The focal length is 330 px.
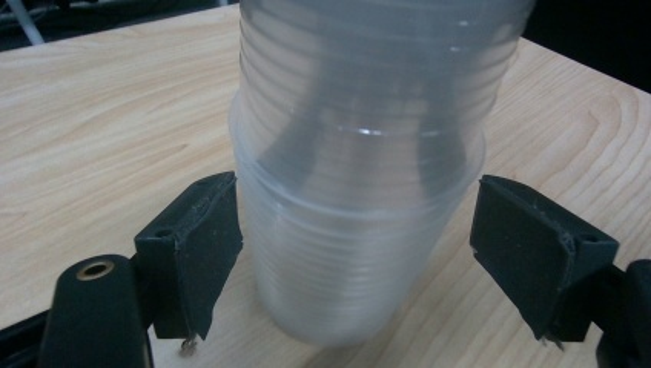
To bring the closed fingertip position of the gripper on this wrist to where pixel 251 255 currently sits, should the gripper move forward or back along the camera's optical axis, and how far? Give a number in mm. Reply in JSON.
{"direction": "forward", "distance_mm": 59}

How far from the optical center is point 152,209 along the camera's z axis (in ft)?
0.612

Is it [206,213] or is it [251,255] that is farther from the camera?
[251,255]

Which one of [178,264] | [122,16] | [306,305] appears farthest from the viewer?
[122,16]

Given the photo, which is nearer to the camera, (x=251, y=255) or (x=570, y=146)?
(x=251, y=255)

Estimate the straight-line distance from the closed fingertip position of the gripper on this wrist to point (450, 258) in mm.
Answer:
96

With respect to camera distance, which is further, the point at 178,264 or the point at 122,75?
the point at 122,75

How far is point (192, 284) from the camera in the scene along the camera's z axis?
0.071m

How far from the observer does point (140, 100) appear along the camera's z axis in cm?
25.1

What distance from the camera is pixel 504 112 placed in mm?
281

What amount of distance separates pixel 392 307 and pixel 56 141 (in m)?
0.231

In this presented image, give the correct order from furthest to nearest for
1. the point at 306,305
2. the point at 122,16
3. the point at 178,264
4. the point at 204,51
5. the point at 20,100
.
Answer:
the point at 122,16 > the point at 204,51 > the point at 20,100 > the point at 306,305 > the point at 178,264

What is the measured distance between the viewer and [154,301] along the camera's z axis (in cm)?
6.8

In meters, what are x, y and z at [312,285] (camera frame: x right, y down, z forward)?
(-0.004, 0.033, 0.108)

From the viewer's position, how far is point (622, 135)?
274mm

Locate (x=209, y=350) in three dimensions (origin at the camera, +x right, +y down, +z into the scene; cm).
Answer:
(-4.9, 7.1, 14.1)

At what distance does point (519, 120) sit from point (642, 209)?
0.102 meters

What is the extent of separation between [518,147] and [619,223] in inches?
3.06

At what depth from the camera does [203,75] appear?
280 millimetres

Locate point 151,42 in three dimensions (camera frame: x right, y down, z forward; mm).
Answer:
(-163, -133, 310)

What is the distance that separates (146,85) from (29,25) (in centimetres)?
141.2

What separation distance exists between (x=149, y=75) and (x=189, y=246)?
0.256 m

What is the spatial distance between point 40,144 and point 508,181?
264 mm

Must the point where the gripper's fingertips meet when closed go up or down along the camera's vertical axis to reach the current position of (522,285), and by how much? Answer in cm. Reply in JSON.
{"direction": "down", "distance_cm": 1.8}

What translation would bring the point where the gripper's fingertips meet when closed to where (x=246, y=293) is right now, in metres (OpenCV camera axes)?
(-0.047, 0.045, 0.046)

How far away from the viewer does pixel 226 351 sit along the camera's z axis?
5.57 inches

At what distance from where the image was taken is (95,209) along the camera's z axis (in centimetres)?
18.3
